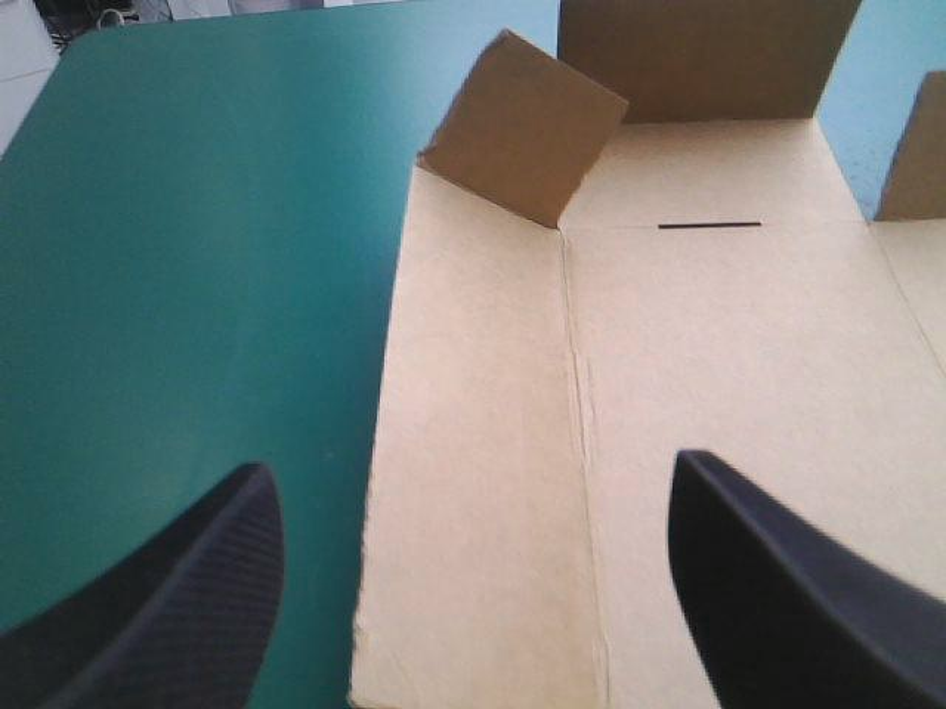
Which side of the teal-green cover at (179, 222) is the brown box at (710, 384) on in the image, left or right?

right

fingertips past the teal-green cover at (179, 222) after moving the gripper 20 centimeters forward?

no

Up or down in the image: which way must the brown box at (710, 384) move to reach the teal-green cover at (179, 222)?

up

